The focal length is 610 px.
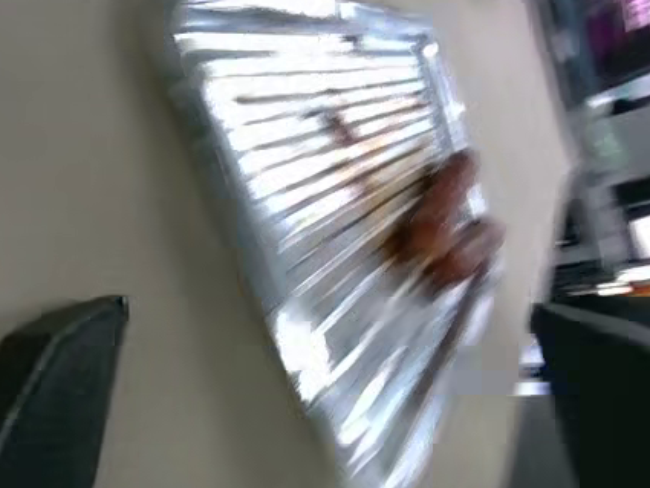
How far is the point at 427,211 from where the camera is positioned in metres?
0.245

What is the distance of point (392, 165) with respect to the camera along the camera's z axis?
0.249 m

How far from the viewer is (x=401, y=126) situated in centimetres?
27.0

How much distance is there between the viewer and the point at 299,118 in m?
0.189

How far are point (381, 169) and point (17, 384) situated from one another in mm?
189

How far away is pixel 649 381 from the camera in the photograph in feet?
0.236

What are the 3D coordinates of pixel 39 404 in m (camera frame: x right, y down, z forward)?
(-0.032, 0.018, 0.064)

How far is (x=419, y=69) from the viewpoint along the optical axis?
0.311m

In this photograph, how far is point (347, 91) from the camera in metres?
0.229

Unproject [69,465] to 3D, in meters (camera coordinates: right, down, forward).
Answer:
(-0.032, 0.028, 0.072)

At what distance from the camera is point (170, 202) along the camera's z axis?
0.125 m

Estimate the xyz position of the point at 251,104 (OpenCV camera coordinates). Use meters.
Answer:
(-0.020, -0.037, 0.161)

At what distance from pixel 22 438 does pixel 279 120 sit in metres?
0.131

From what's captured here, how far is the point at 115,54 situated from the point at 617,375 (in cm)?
10.7

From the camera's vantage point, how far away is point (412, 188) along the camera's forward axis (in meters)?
0.262

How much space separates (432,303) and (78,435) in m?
0.186

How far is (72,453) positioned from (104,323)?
19mm
